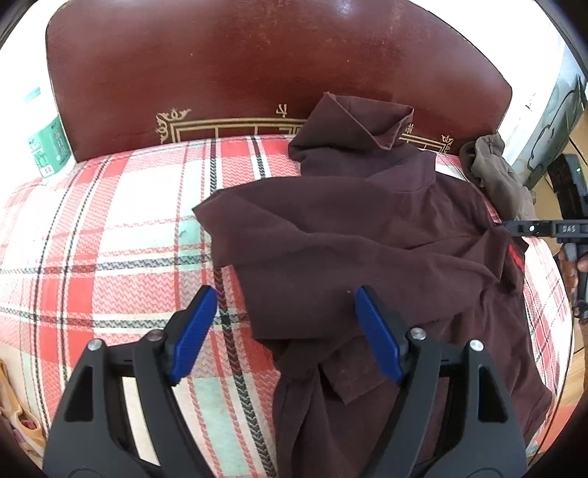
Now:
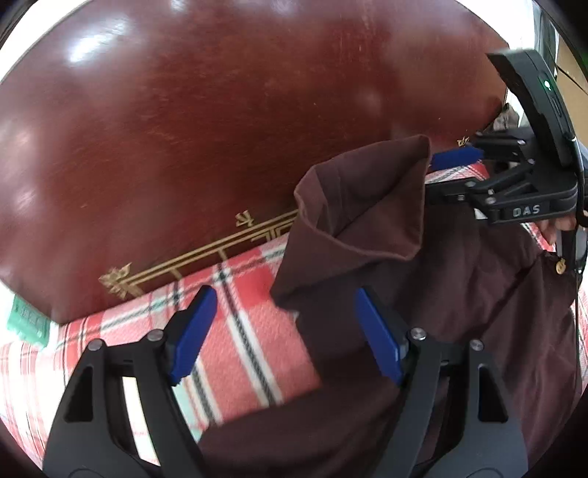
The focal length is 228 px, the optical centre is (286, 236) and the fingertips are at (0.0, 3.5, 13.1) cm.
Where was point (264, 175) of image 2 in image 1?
[303, 87]
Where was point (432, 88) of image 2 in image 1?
[426, 84]
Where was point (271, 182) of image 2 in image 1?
[305, 93]
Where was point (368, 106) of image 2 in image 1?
[378, 76]
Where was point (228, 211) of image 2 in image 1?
[270, 99]
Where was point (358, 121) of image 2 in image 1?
[371, 82]
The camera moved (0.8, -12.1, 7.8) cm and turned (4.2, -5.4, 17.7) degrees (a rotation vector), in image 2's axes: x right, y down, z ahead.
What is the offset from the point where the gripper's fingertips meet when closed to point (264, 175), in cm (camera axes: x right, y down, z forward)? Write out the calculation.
Match in image 1: (303, 87)
Lens distortion: too large to triangulate
Depth by eye ≈ 17.4 cm
Right of the camera = (x - centre x) * depth / focal length = (264 - 286) * 17.4 / 228 = -1.7 cm
Down from the camera = (y - centre y) * depth / focal length = (175 - 236) * 17.4 / 228 = -4.7 cm
Offset = (right, down, depth) - fingertips = (-1.7, -4.7, 17.4) - (0.0, 3.5, 13.1) = (-1.7, -8.2, 4.3) cm
Between the fingers? no
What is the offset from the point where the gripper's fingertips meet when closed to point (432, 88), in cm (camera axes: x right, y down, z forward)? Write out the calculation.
Match in image 1: (426, 84)
Lens distortion: too large to triangulate
Depth by eye ≈ 16.3 cm
Right of the camera ≈ 15.3 cm
Down from the camera ≈ -15.5 cm
Offset = (right, down, depth) - fingertips = (15.3, -15.5, 16.3) - (0.0, 3.5, 13.1) = (15.3, -19.0, 3.2) cm
Between the fingers? no
